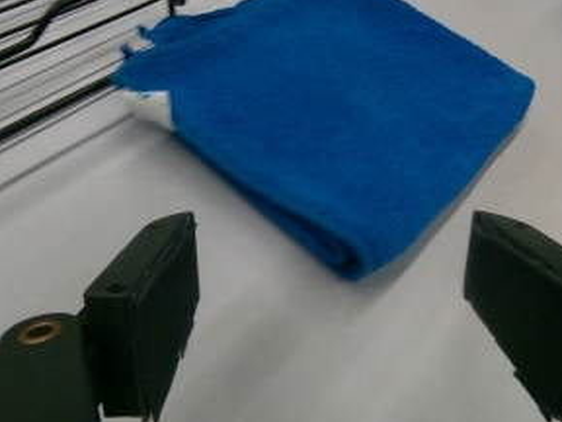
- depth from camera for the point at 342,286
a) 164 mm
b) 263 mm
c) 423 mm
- a
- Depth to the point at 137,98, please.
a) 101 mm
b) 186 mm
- b
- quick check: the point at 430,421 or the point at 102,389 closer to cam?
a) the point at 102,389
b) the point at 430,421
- a
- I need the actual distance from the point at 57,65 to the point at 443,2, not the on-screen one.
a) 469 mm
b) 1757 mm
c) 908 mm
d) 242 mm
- d
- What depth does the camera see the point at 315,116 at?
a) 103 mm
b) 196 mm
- b
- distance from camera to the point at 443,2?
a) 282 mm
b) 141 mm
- a
